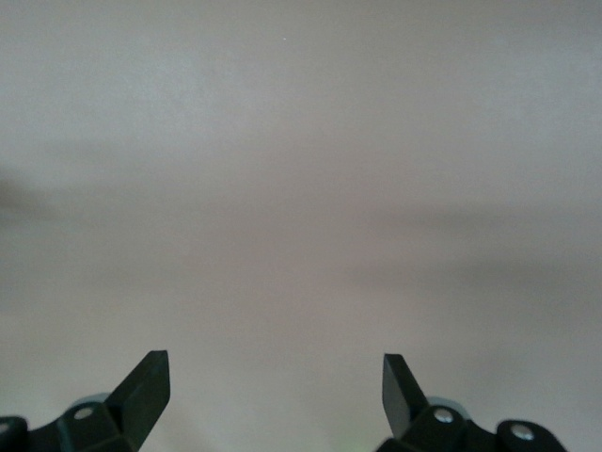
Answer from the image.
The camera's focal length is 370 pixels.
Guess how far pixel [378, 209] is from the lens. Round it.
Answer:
Depth: 54 cm.
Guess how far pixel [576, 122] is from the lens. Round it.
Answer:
Depth: 49 cm.
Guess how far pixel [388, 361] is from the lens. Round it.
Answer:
Depth: 14 cm.
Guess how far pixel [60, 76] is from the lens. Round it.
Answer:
Depth: 52 cm.
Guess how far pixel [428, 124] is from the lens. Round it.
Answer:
Depth: 51 cm.
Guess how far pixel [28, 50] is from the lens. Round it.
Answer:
Depth: 52 cm.
